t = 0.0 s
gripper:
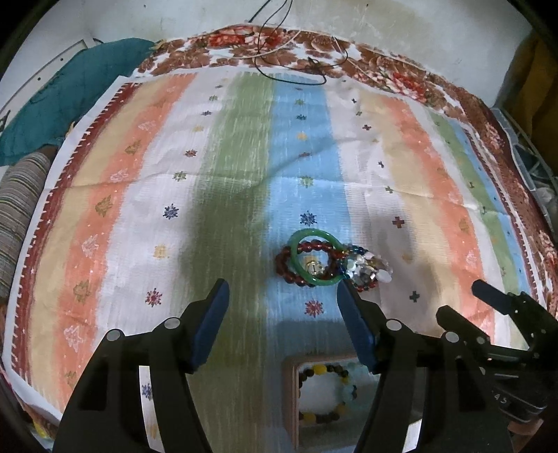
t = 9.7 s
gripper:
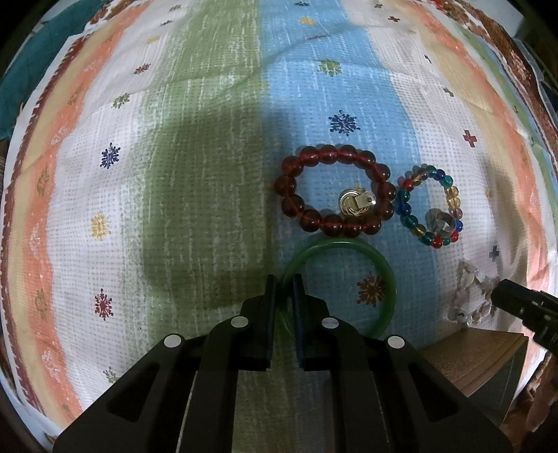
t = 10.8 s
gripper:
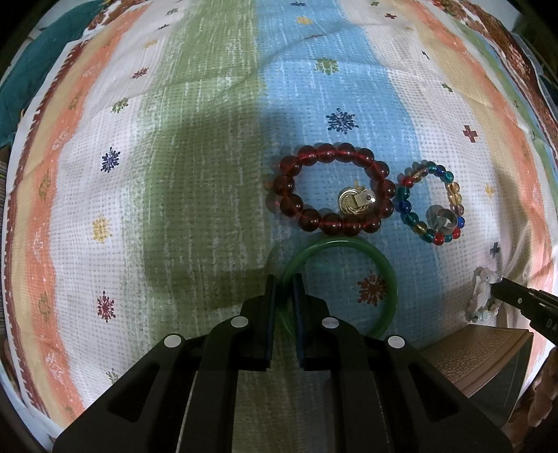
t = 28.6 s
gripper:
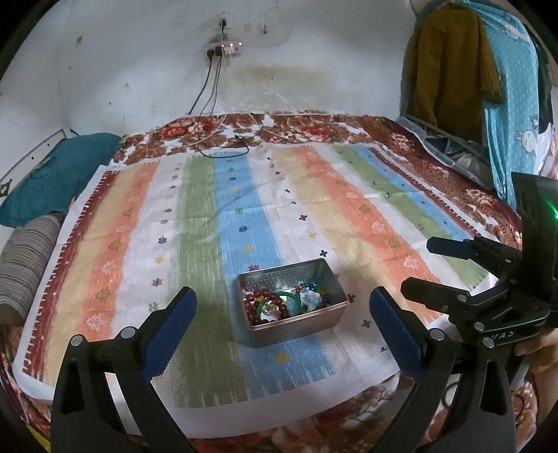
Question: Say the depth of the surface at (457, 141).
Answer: 826 millimetres

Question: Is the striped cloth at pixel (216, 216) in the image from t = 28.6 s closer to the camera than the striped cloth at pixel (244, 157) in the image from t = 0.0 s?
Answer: no

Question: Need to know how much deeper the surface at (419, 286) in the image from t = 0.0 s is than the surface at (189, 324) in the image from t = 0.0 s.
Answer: 171 millimetres

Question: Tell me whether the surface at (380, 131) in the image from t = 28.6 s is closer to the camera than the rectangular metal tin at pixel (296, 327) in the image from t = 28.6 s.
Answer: no

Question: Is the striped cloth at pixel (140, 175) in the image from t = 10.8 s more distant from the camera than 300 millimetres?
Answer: no

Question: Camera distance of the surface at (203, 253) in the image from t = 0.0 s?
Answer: 242 millimetres

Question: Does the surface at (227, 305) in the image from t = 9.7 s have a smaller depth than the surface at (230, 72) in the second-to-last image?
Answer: yes

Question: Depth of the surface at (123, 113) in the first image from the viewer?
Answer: 357 millimetres

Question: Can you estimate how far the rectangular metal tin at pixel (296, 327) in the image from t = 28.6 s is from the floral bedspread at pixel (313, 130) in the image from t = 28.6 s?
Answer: 946 millimetres

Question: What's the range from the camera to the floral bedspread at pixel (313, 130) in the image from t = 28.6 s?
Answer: 969 millimetres

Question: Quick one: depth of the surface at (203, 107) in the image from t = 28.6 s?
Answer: 907 millimetres

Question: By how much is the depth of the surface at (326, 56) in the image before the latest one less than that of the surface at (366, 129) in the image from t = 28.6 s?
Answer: 908 millimetres

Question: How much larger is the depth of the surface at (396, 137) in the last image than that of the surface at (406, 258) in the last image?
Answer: 617 millimetres

